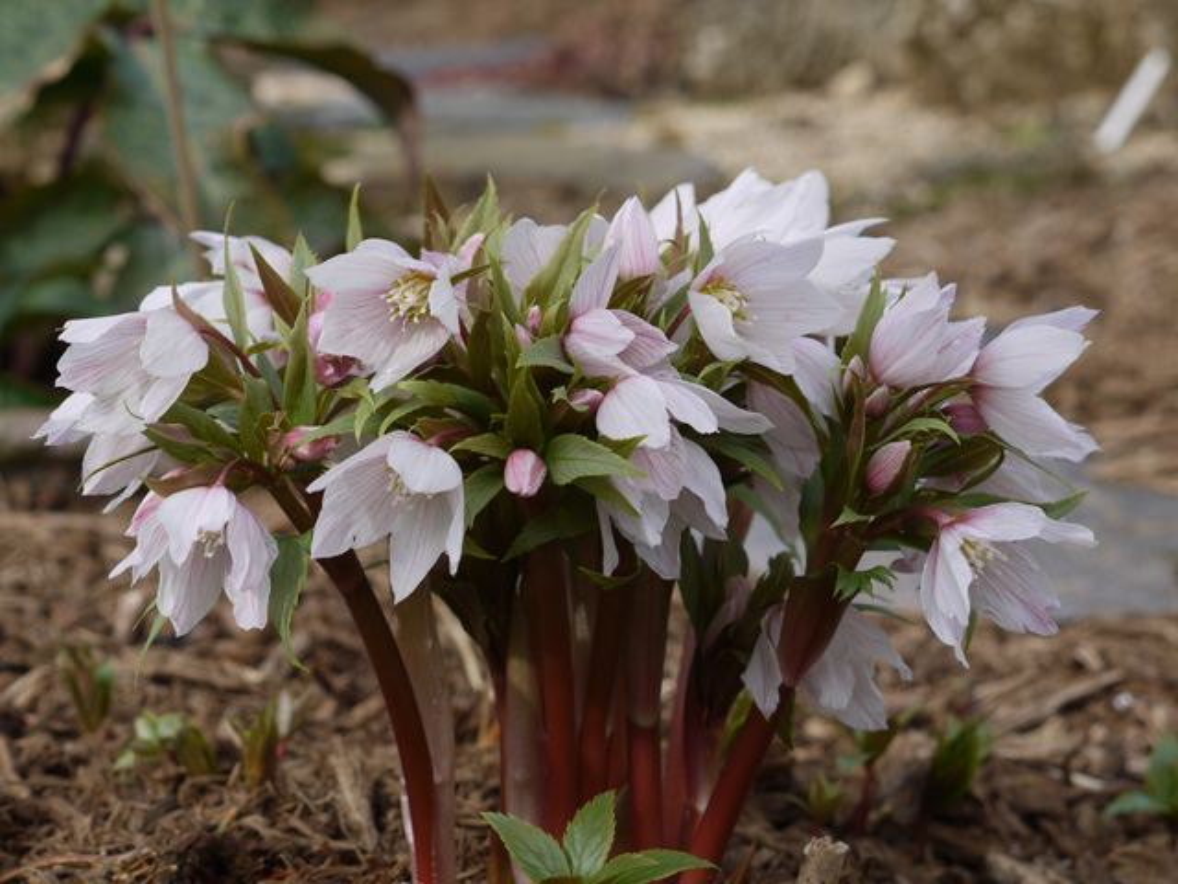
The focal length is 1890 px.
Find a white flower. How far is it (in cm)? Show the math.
Pixel: (394, 507)
Opposite edges: (310, 488), (462, 516)
Apparent size = sqrt((462 - 310)^2 + (516 - 488)^2) = 155 px
Actual size ≈ 5.2 cm
Distance = focal length * actual size / apparent size = 1890 * 5.2 / 155 = 63.4 cm
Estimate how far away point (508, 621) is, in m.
0.712
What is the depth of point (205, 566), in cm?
64.6
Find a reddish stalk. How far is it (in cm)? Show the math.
Pixel: (554, 676)
Opposite edges: (547, 544), (562, 831)
Apparent size = sqrt((562 - 547)^2 + (831 - 544)^2) = 287 px
Actual size ≈ 10.6 cm
Distance = focal length * actual size / apparent size = 1890 * 10.6 / 287 = 69.8 cm
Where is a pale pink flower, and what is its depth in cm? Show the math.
Pixel: (991, 571)
Opposite edges: (924, 614), (1081, 525)
Apparent size = sqrt((1081 - 924)^2 + (614 - 525)^2) = 180 px
Actual size ≈ 6.1 cm
Distance = focal length * actual size / apparent size = 1890 * 6.1 / 180 = 64.0 cm
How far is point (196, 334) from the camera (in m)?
0.644
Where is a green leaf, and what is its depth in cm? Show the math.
Pixel: (288, 584)
Opposite edges: (291, 663), (293, 536)
Apparent size = sqrt((293 - 291)^2 + (663 - 536)^2) = 127 px
Actual size ≈ 4.4 cm
Distance = focal length * actual size / apparent size = 1890 * 4.4 / 127 = 65.5 cm
